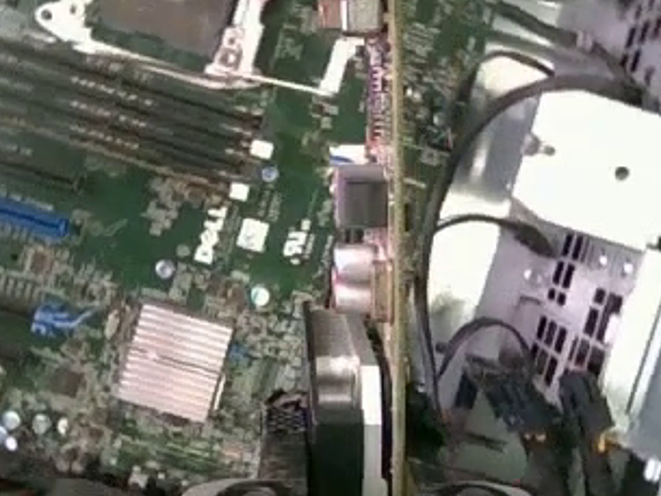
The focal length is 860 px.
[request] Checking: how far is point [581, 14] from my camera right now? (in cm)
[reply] Close to 40.0 centimetres.
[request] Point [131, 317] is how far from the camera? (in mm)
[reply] Depth: 381 millimetres.
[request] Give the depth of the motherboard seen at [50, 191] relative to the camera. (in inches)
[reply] That's 14.7 inches.
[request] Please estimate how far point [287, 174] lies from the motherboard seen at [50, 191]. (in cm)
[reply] Just about 10.5 centimetres.
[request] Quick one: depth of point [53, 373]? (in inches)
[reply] Somewhere near 15.1 inches.
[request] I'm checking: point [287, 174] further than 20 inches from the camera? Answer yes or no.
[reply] No
